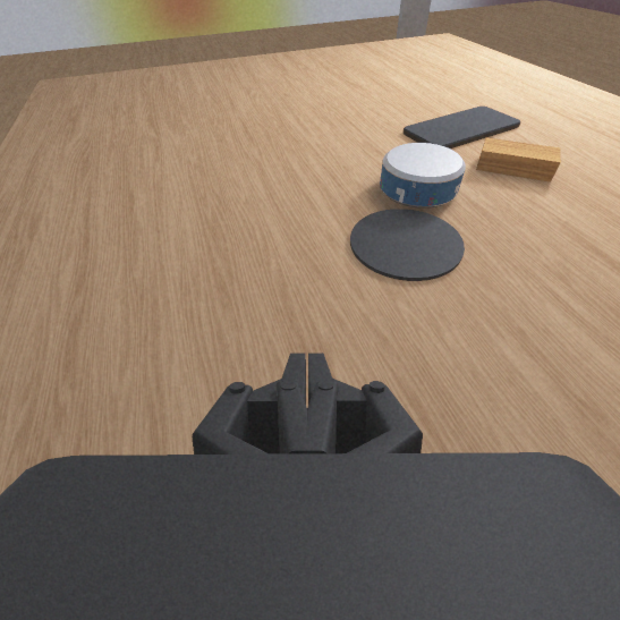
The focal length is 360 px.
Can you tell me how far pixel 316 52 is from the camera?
80.4cm

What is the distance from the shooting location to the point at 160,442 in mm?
217

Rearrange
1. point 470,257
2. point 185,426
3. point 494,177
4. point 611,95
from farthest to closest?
1. point 611,95
2. point 494,177
3. point 470,257
4. point 185,426

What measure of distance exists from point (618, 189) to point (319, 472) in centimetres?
49.6

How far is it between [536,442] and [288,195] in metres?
0.322

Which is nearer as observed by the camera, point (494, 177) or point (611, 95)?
point (494, 177)

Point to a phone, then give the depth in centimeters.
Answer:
(461,127), 49.5 centimeters

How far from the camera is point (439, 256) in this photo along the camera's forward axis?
32.1 cm

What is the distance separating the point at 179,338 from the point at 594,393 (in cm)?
28.5

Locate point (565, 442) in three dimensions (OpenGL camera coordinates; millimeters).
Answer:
(150, -78, -212)

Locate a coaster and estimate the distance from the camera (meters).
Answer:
(407, 245), 0.333 meters

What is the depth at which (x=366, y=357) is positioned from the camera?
25.5cm

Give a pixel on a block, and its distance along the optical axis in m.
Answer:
[519, 159], 0.406 m

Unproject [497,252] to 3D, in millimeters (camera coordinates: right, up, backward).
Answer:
(170, 53, -330)

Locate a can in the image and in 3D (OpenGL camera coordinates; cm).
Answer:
[422,175], at (11.1, 13.3, -35.7)

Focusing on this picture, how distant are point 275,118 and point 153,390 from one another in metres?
0.472

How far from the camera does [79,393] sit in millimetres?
241

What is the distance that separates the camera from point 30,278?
1.049ft

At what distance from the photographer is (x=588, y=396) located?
232mm

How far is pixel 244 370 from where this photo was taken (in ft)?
0.822
